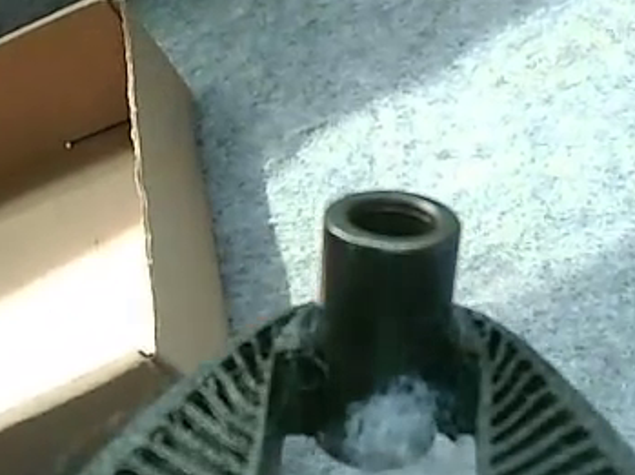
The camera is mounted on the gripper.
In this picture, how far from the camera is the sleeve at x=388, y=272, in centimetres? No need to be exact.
Maybe 10 cm.
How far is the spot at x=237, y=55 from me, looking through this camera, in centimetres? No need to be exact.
Estimated at 33 cm.
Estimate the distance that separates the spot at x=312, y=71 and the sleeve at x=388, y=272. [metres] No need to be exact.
Roughly 0.22 m.
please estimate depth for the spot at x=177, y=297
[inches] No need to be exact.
That's 9 in.
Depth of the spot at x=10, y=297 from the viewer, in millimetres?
About 301 mm.
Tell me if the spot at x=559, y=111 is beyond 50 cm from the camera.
no
